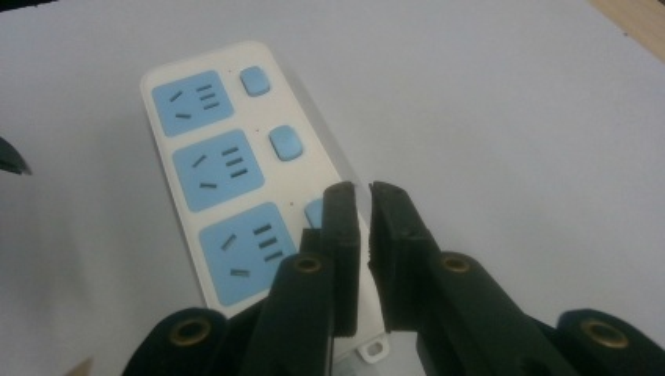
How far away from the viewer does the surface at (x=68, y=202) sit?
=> Roughly 17.4 cm from the viewpoint.
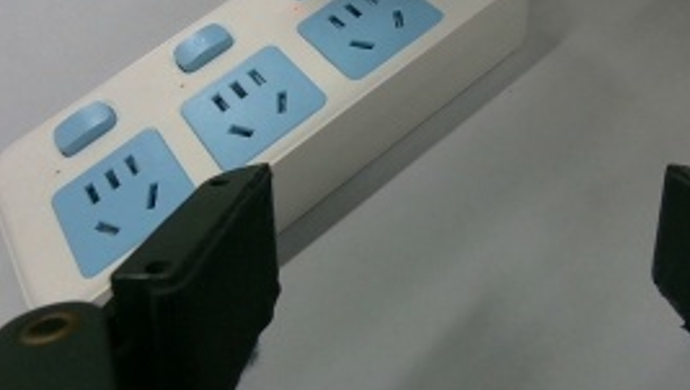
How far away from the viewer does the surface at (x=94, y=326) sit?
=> Roughly 6.8 cm from the viewpoint.
